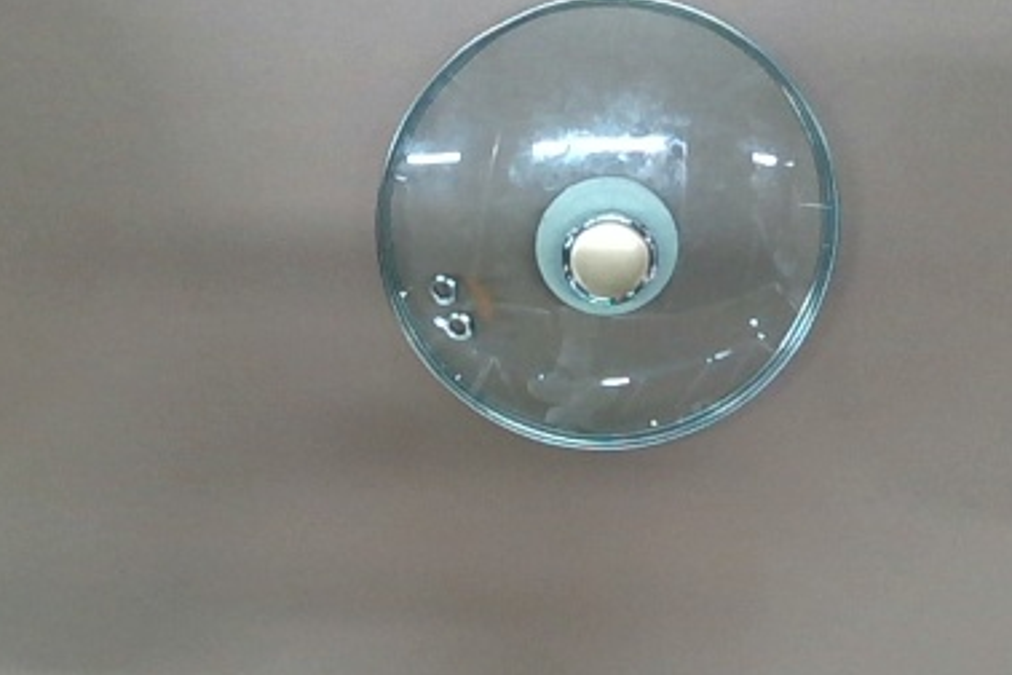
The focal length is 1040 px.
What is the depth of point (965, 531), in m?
0.589
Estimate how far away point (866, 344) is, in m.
0.559
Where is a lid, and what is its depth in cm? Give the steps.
Position in the image: (611, 210)
Endpoints: (447, 385), (770, 61)
Apparent span = √((770 - 447)² + (385 - 61)²) = 457 px
Real span ≈ 23.8 cm
Distance = focal length · real span / apparent span = 1040 · 23.8 / 457 = 54.2 cm
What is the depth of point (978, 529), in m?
0.588
